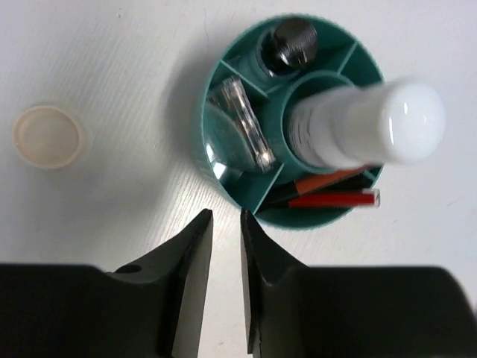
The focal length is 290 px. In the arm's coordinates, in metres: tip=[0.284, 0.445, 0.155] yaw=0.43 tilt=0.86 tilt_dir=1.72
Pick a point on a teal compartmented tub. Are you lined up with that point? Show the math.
Teal compartmented tub: at (306, 216)
Going straight down, the gripper lands at: (188, 190)
Error right in the picture ≈ 0.081 m
Error up in the picture ≈ -0.015 m
Picture right, in the arm's axes = (cos(yaw), sin(yaw)) = (cos(0.43), sin(0.43)) = (0.909, 0.417)
Picture up, in the arm's axes = (-sin(yaw), cos(yaw)) = (-0.417, 0.909)
Move = error right · picture right + error up · picture up = 0.081 · (0.909, 0.417) + (-0.015) · (-0.417, 0.909) = (0.080, 0.020) m
Goal = tip + move = (0.284, 0.445) + (0.080, 0.020) = (0.364, 0.465) m
Length of the move = √(0.080² + 0.020²) = 0.082 m
Lined up (within 0.02 m)? 0.082 ≥ 0.02, so no
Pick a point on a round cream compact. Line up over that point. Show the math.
Round cream compact: at (47, 136)
Going straight down, the gripper lands at: (188, 190)
Error right in the picture ≈ -0.115 m
Error up in the picture ≈ 0.047 m
Picture right, in the arm's axes = (cos(yaw), sin(yaw)) = (cos(0.43), sin(0.43)) = (0.909, 0.417)
Picture up, in the arm's axes = (-sin(yaw), cos(yaw)) = (-0.417, 0.909)
Move = error right · picture right + error up · picture up = -0.115 · (0.909, 0.417) + 0.047 · (-0.417, 0.909) = (-0.124, -0.005) m
Goal = tip + move = (0.284, 0.445) + (-0.124, -0.005) = (0.160, 0.440) m
Length of the move = √((-0.124)² + (-0.005)²) = 0.124 m
Lined up to begin with (within 0.02 m)? 0.124 ≥ 0.02, so no
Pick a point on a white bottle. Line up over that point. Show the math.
White bottle: at (358, 127)
Going straight down, the gripper lands at: (188, 190)
Error right in the picture ≈ 0.048 m
Error up in the picture ≈ 0.043 m
Picture right, in the arm's axes = (cos(yaw), sin(yaw)) = (cos(0.43), sin(0.43)) = (0.909, 0.417)
Picture up, in the arm's axes = (-sin(yaw), cos(yaw)) = (-0.417, 0.909)
Move = error right · picture right + error up · picture up = 0.048 · (0.909, 0.417) + 0.043 · (-0.417, 0.909) = (0.026, 0.059) m
Goal = tip + move = (0.284, 0.445) + (0.026, 0.059) = (0.310, 0.504) m
Length of the move = √(0.026² + 0.059²) = 0.064 m
Lined up to begin with (within 0.02 m)? 0.064 ≥ 0.02, so no
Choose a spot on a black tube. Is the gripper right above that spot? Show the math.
Black tube: at (293, 37)
Going straight down, the gripper lands at: (188, 190)
Error right in the picture ≈ 0.047 m
Error up in the picture ≈ 0.103 m
Picture right, in the arm's axes = (cos(yaw), sin(yaw)) = (cos(0.43), sin(0.43)) = (0.909, 0.417)
Picture up, in the arm's axes = (-sin(yaw), cos(yaw)) = (-0.417, 0.909)
Move = error right · picture right + error up · picture up = 0.047 · (0.909, 0.417) + 0.103 · (-0.417, 0.909) = (0.000, 0.113) m
Goal = tip + move = (0.284, 0.445) + (0.000, 0.113) = (0.284, 0.558) m
Length of the move = √(0.000² + 0.113²) = 0.113 m
Lined up (within 0.02 m)? 0.113 ≥ 0.02, so no
